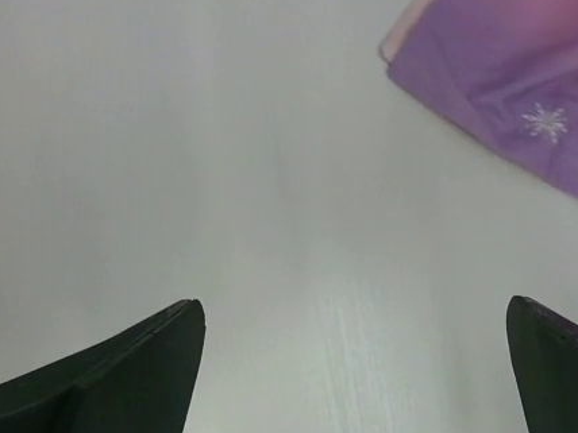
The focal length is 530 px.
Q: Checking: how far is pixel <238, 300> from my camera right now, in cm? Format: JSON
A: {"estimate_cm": 37.8}
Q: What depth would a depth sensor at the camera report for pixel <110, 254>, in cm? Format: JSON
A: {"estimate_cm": 36.2}
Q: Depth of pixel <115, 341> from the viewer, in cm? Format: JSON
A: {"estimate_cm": 11.1}
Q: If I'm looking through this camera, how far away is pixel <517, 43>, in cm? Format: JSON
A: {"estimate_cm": 47.3}
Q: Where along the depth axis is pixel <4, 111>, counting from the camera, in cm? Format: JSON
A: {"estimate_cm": 35.9}
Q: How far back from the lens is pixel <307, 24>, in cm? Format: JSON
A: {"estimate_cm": 41.9}
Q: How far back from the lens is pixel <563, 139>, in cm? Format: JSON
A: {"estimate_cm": 47.6}
